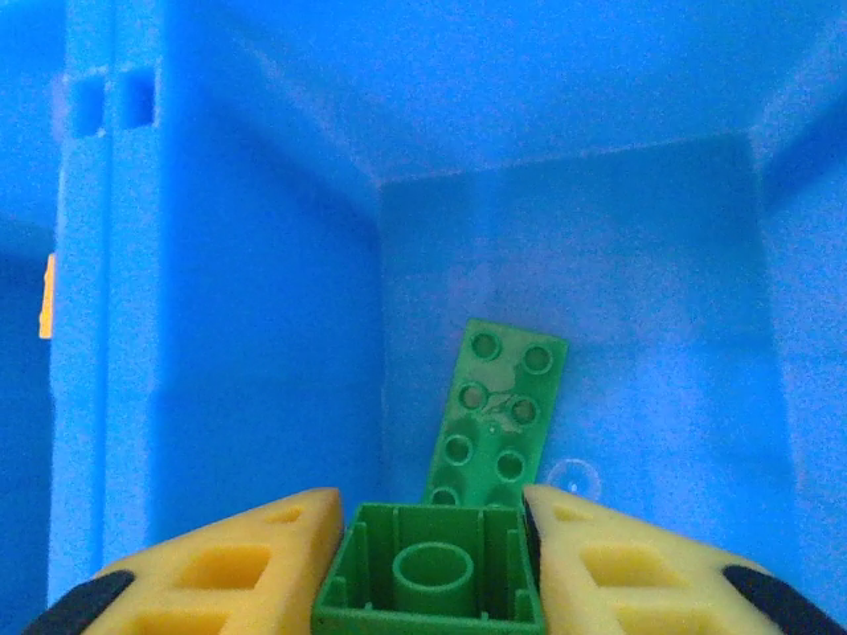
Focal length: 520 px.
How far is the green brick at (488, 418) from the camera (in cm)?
15.8
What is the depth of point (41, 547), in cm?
21.6
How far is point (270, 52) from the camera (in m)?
0.116
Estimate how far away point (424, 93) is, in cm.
13.4
